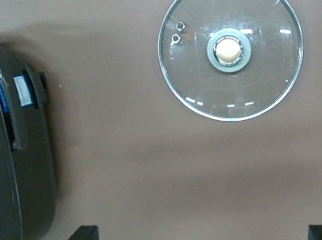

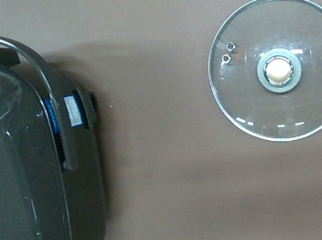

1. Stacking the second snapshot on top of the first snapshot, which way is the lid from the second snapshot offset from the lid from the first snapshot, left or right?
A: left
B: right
B
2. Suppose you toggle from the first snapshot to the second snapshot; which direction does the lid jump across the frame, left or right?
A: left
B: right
B
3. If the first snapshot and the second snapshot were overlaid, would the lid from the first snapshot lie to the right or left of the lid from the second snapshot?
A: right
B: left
B
